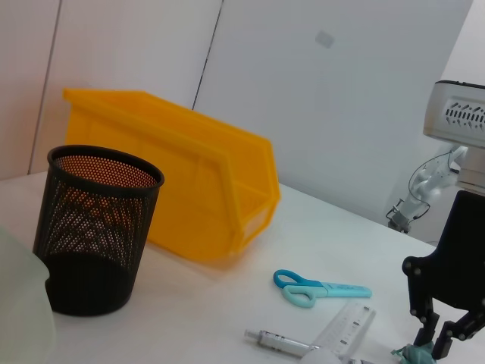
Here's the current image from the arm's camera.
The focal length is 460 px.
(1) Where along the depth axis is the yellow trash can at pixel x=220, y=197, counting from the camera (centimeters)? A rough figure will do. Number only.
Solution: 42
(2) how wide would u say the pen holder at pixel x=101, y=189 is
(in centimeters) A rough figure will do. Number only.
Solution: 7
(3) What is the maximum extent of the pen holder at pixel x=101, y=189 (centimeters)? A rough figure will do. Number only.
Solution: 13
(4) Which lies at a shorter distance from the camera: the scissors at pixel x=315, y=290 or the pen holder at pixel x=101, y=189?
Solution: pen holder
